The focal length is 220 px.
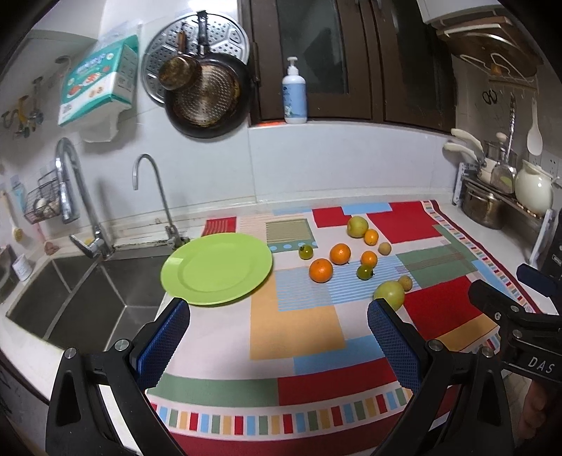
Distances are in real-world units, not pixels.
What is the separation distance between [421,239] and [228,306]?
0.462 m

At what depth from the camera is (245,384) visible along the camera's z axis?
0.713ft

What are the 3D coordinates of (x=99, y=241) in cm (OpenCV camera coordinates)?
(-54.3, 0.8, 48.7)

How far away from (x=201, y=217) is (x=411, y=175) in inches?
26.23

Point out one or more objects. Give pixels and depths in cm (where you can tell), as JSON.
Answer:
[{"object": "steel sink", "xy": [81, 298]}, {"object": "big green fruit", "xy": [389, 294], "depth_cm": 27.7}]

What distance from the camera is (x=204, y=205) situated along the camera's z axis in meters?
0.590

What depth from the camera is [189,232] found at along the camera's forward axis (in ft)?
1.882

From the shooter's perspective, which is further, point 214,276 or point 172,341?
point 214,276

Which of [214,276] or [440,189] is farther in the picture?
[440,189]

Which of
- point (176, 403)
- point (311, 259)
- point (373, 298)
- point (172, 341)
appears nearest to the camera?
point (172, 341)

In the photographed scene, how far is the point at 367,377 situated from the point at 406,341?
0.200 m

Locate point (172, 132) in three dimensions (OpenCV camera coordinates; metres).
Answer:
(-0.282, -0.283, 0.472)

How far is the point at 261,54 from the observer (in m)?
0.438

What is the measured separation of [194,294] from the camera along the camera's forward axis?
33.8cm

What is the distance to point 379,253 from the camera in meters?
0.422

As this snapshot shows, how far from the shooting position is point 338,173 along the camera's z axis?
572mm

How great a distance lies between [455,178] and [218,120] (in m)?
0.824

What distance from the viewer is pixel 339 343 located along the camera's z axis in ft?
0.852
